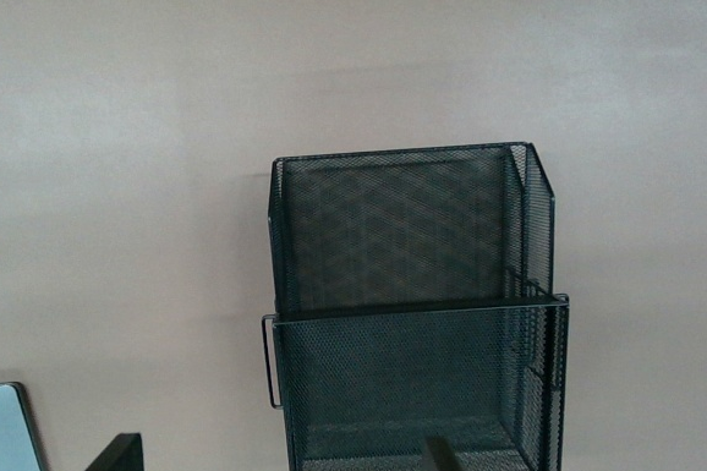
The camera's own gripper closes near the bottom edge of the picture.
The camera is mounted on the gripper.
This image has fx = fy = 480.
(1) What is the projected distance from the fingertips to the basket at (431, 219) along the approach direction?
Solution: Roughly 14.6 inches
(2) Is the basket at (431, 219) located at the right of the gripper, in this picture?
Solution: Yes
